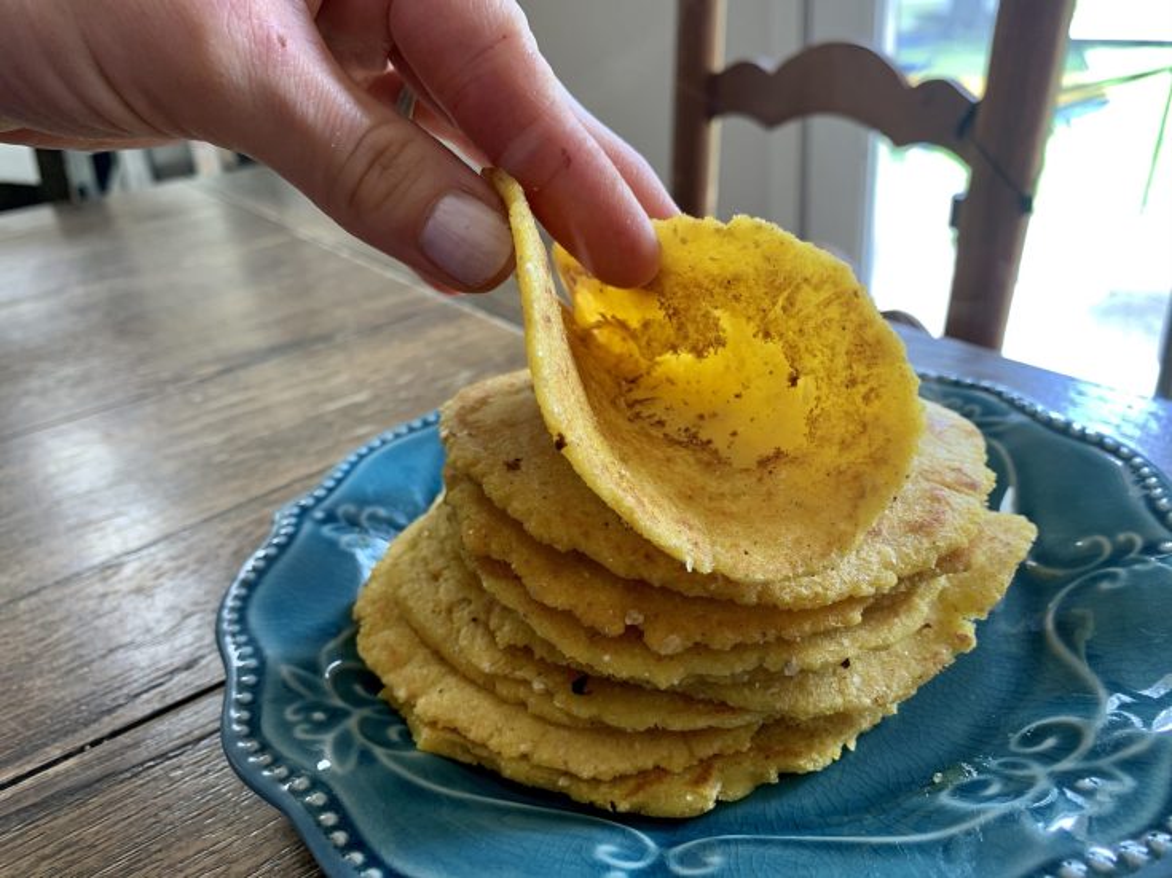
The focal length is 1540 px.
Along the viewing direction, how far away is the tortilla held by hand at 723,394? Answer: 13.0 in.
